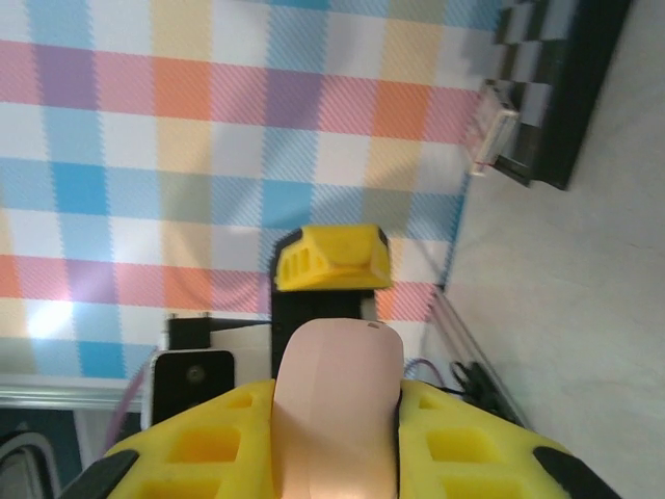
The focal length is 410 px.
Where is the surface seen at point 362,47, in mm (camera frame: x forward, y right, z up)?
(631, 54, 316)

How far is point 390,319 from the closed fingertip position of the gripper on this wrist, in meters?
0.735

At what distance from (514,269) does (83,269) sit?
723 millimetres

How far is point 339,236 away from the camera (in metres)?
0.174

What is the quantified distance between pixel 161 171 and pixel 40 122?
0.200 metres

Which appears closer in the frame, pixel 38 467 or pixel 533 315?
pixel 533 315

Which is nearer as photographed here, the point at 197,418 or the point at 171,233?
the point at 197,418

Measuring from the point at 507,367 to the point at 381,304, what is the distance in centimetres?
31.5

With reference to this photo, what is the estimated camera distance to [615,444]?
0.333 meters

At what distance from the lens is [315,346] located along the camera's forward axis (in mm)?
91

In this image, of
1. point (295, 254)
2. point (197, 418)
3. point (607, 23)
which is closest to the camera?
point (197, 418)

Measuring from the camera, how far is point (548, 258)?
0.440m

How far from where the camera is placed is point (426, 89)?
658 millimetres

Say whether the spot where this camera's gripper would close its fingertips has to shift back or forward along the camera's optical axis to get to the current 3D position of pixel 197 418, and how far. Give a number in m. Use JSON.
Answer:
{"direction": "back", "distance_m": 0.019}

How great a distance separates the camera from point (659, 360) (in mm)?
300

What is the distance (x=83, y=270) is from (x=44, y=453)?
293.2cm

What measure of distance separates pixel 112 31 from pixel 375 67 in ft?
1.318

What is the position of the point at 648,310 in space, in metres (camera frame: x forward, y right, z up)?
(0.310, 0.247, -0.046)

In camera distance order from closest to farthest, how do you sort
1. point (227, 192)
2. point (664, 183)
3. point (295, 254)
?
1. point (295, 254)
2. point (664, 183)
3. point (227, 192)

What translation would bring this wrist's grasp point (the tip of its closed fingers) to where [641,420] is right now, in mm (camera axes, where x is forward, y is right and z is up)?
(218, 240, -95)

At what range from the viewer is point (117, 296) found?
2.516 ft

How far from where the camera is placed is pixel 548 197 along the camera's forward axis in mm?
448

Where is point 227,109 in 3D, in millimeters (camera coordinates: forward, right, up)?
(654, -162, 227)

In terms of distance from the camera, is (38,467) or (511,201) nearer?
(511,201)

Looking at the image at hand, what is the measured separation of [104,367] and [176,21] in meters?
0.660

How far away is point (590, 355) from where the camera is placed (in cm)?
36.8

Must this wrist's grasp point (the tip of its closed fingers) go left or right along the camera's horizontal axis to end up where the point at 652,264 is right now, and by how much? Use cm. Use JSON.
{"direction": "right", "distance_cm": 24.8}
